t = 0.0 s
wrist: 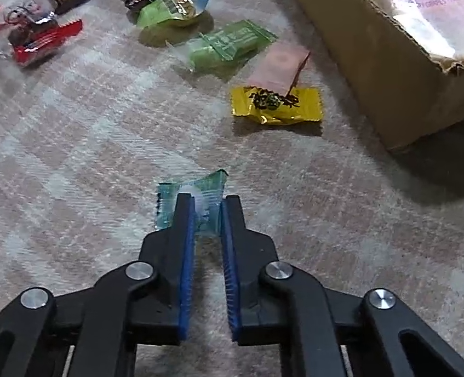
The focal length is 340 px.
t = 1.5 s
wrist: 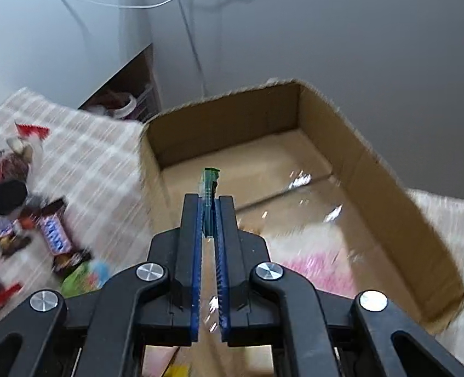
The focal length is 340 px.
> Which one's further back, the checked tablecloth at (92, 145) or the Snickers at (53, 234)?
the checked tablecloth
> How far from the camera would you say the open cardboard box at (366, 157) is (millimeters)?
258 mm
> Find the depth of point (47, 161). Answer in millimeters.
354 mm
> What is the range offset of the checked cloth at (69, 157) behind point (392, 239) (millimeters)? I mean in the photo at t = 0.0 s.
24 mm
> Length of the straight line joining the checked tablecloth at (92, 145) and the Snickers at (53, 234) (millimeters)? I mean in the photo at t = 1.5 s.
131 mm
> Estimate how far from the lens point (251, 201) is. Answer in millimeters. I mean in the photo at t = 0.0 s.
147 mm
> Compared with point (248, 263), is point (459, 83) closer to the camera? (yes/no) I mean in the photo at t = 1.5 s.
no
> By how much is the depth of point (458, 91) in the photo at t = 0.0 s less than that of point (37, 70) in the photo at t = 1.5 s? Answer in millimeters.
392 mm
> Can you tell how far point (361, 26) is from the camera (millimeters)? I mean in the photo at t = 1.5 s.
537 mm
